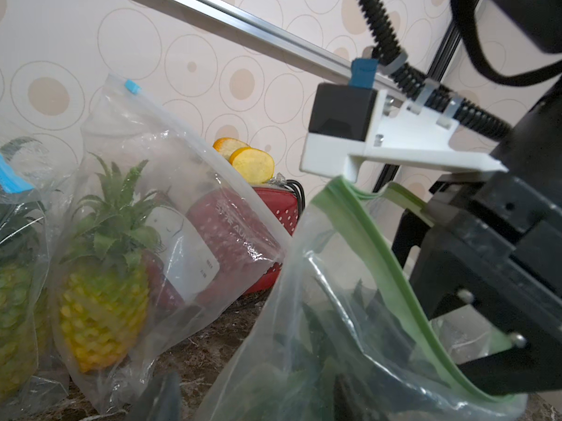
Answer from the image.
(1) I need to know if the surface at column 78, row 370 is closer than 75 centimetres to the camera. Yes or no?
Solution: yes
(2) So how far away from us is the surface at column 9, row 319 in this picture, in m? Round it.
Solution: I'd say 0.24 metres.
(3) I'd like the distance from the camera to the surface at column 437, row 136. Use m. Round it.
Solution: 0.16 metres, roughly.
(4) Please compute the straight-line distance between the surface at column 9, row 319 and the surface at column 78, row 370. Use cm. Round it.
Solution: Close to 11 centimetres.
